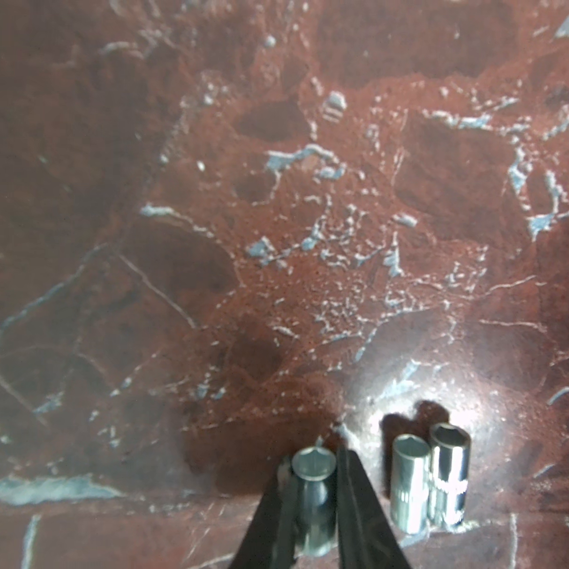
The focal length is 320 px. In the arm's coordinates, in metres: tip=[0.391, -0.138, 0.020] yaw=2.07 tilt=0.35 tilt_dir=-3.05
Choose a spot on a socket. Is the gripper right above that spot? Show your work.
Socket: pixel (313, 502)
Where the gripper would land: (317, 464)
Gap right in the image ≈ -0.002 m
Gap up in the image ≈ -0.004 m
Image right, in the arm's axes = (cos(yaw), sin(yaw)) = (cos(2.07), sin(2.07)) = (-0.479, 0.878)
Image up, in the arm's axes = (-sin(yaw), cos(yaw)) = (-0.878, -0.479)
Move = gap right * image right + gap up * image up = -0.002 * (-0.479, 0.878) + (-0.004) * (-0.878, -0.479) = (0.004, 0.000) m
Goal = tip + move = (0.391, -0.138) + (0.004, 0.000) = (0.395, -0.138) m
Length of the move = sqrt(0.004^2 + 0.000^2) = 0.004 m
Lined up (within 0.02 m)? 0.004 < 0.02, so yes
